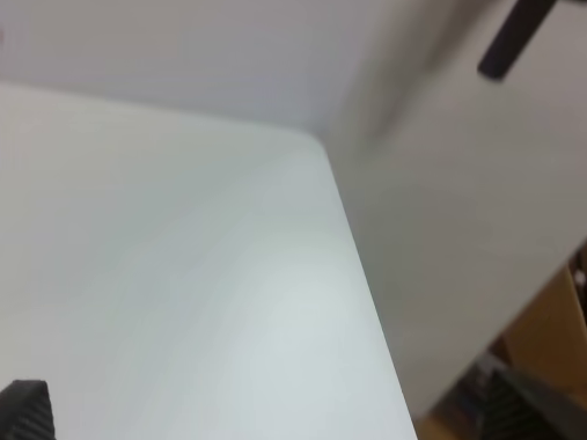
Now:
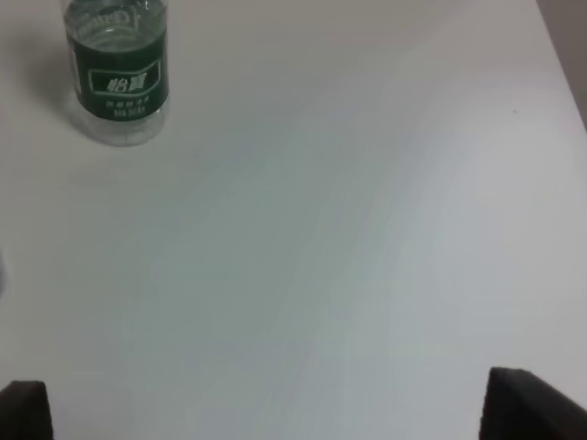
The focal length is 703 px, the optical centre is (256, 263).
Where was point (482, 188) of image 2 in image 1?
[277, 332]
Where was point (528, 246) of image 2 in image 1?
[314, 386]
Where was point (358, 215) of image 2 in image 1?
[167, 355]
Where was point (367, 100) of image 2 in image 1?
[182, 247]
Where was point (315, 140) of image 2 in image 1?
[132, 282]
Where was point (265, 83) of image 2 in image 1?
[89, 226]
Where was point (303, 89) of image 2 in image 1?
[125, 234]
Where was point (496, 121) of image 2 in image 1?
[292, 272]
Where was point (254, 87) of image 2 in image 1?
[77, 229]
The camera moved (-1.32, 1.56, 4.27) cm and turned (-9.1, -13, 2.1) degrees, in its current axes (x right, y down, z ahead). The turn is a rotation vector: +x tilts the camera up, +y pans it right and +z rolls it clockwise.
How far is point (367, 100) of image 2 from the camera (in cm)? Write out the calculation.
In image 1: (182, 247)
Lens distortion: small
With the camera's turn undone = (182, 247) rotated by (9.1, 13, -2.1) degrees = (340, 133)
Disparity in y = 133 - 100 = 33 px
Pixels from centre = 133 - 263 = -130 px
Depth = (focal length * move down - pixels from centre * move ahead) / disparity = (703 * 1.56 - (-130) * 4.27) / 33 = (1096.68 - (-555.1)) / 33 = 1651.78 / 33 = 50.1 cm
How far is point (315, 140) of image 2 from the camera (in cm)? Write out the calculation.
In image 1: (132, 282)
Lens distortion: small
With the camera's turn undone = (132, 282) rotated by (9.1, 13, -2.1) degrees = (291, 171)
Disparity in y = 171 - 140 = 31 px
Pixels from centre = 171 - 263 = -92 px
Depth = (focal length * move down - pixels from centre * move ahead) / disparity = (703 * 1.56 - (-92) * 4.27) / 31 = (1096.68 - (-392.84)) / 31 = 1489.52 / 31 = 48.0 cm
